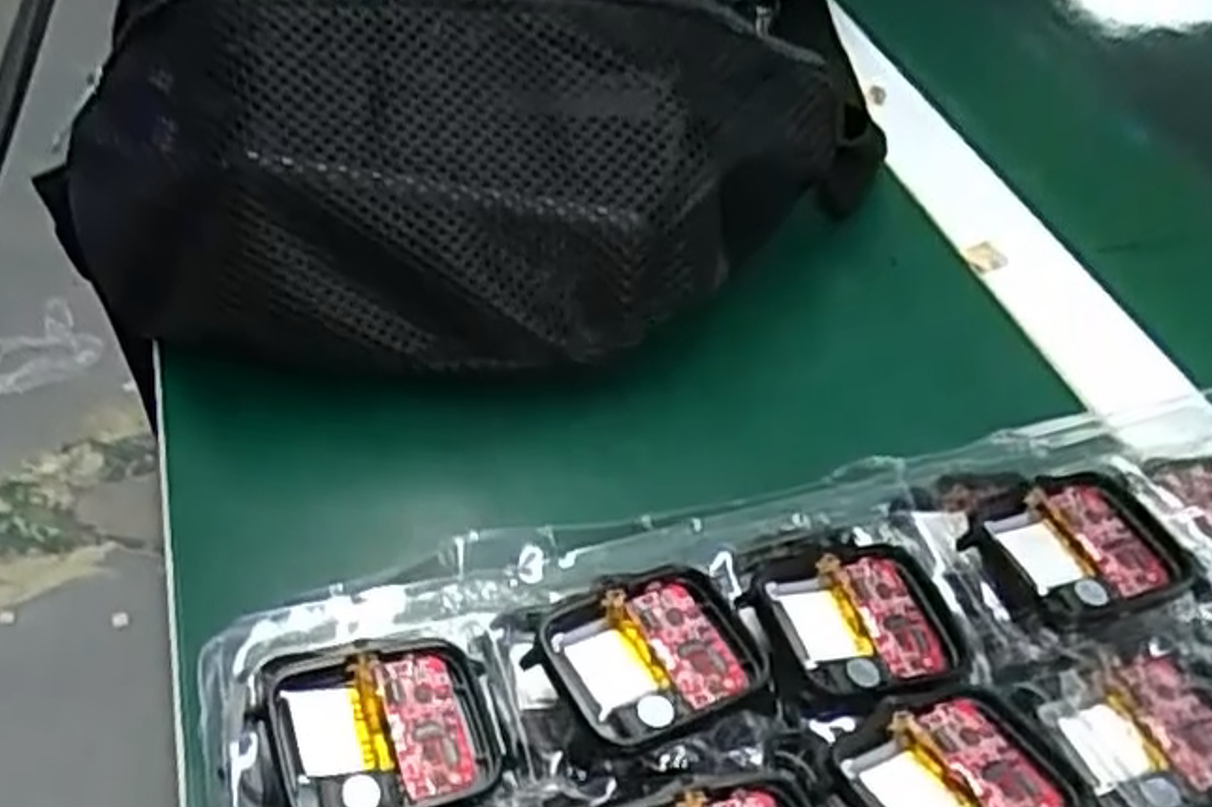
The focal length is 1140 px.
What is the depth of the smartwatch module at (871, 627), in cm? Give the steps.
Edge pixels: (760, 627), (956, 627)
Real span ≈ 4.4 cm
Apparent span = 956 - 760 = 196 px
Distance = focal length × real span / apparent span = 1140 × 4.4 / 196 = 25.6 cm
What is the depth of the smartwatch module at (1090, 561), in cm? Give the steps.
Edge pixels: (959, 550), (1185, 550)
Real span ≈ 5.3 cm
Apparent span = 1185 - 959 = 226 px
Distance = focal length × real span / apparent span = 1140 × 5.3 / 226 = 26.7 cm
